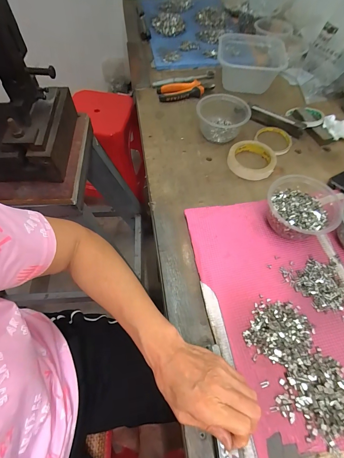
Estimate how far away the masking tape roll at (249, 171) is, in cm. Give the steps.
Opposite edges: (226, 160), (276, 160)
Physical size parallel to the image plane: about 10.6 cm
Size in the image = 276 - 226 = 50 px
Focal length: about 250 px
Depth = focal length * physical size / size in the image = 250 * 10.6 / 50 = 53.0 cm
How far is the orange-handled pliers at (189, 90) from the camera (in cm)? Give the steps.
Opposite edges: (157, 94), (214, 86)
Physical size parallel to the image plane: about 15.1 cm
Size in the image = sqrt((214 - 157)^2 + (94 - 86)^2) = 58 px
Depth = focal length * physical size / size in the image = 250 * 15.1 / 58 = 65.1 cm
